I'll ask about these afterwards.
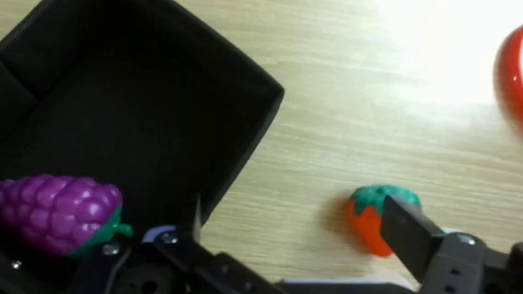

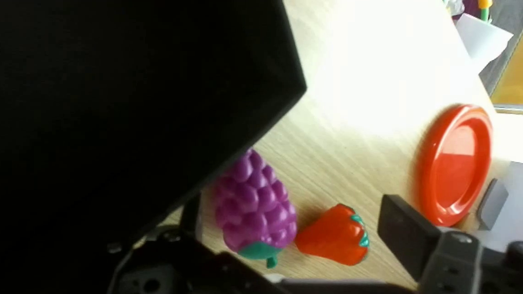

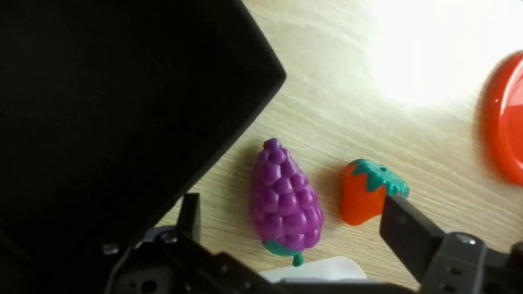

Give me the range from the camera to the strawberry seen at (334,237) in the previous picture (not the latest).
23.6 centimeters
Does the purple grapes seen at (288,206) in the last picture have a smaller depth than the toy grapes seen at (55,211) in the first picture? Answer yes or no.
no
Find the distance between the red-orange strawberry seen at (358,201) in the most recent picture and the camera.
23.7 centimeters
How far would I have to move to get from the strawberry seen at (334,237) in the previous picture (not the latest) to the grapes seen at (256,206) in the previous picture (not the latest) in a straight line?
8.5 centimeters
